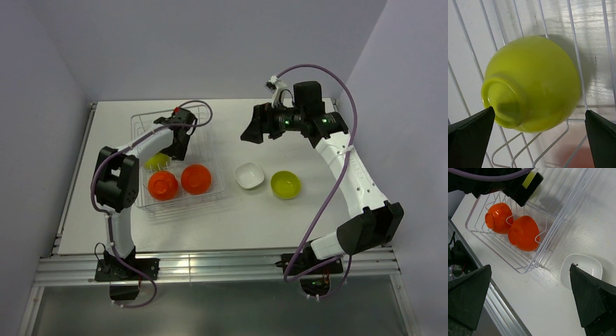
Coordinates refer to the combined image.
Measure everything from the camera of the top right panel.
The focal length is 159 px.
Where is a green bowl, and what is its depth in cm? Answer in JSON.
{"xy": [532, 82], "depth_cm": 13.4}
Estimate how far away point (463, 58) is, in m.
0.283
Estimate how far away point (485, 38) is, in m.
0.238
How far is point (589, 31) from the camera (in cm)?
16.3
